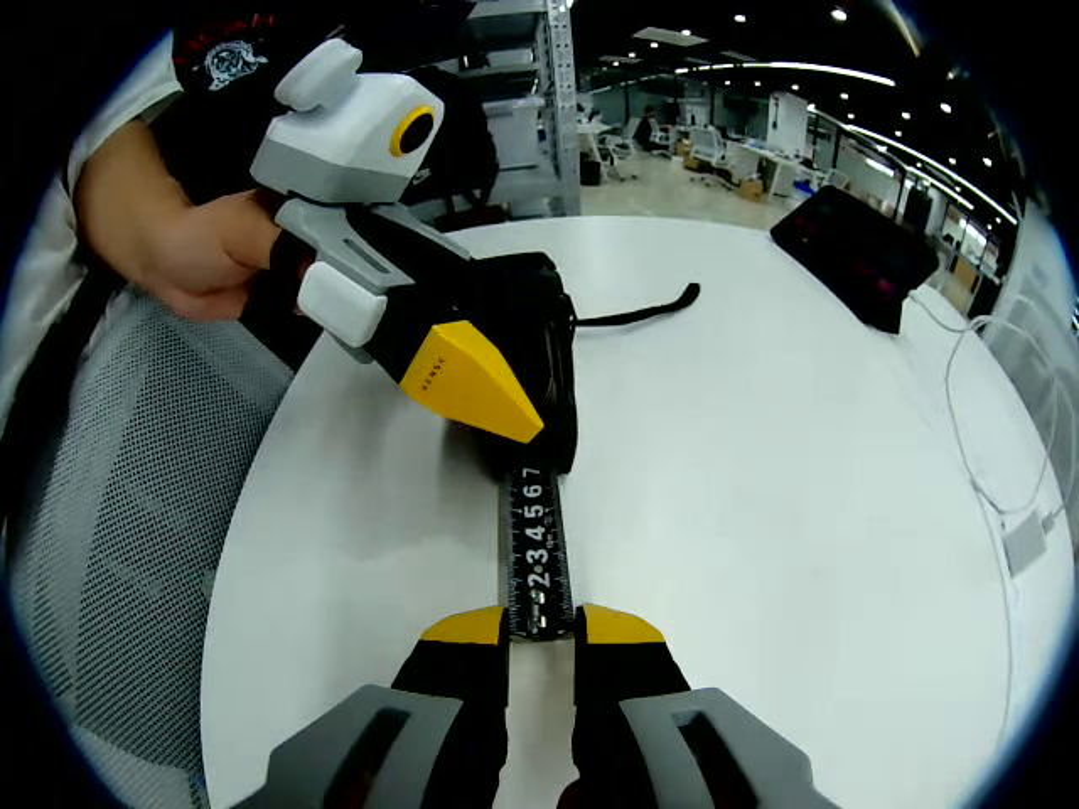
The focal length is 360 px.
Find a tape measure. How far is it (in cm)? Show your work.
Location: (533, 540)
Edges: (504, 556), (566, 549)
Size in pixels = √((566 - 504)² + (556 - 549)²) = 62 px
True size ≈ 2.2 cm
Distance = focal length × true size / size in pixels = 360 × 2.2 / 62 = 12.8 cm
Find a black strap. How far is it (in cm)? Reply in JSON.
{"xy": [692, 294], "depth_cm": 26.1}
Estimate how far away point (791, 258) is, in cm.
34.1
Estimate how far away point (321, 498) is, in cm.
17.3
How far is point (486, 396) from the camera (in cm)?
12.3
